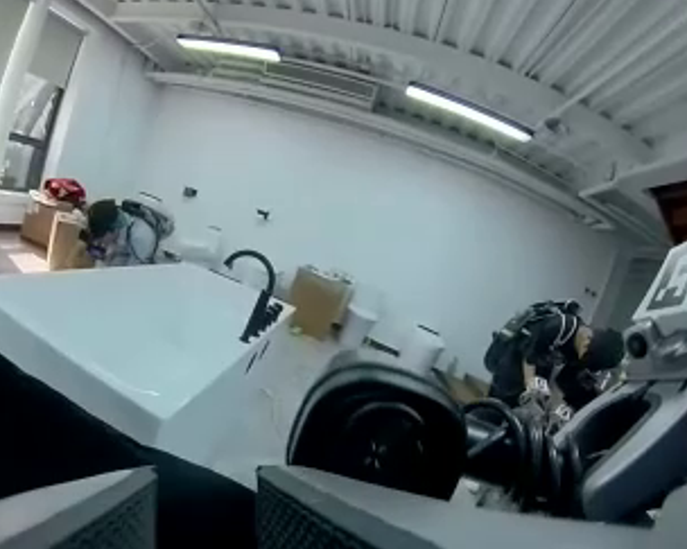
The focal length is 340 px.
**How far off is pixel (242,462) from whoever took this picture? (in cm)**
~135.5 cm

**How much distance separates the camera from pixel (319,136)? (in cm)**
~445.7 cm

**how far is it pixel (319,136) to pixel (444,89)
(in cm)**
~162.5 cm

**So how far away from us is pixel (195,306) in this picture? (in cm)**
~169.4 cm

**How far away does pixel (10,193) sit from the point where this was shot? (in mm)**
~2554 mm

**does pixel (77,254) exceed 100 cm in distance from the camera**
Yes

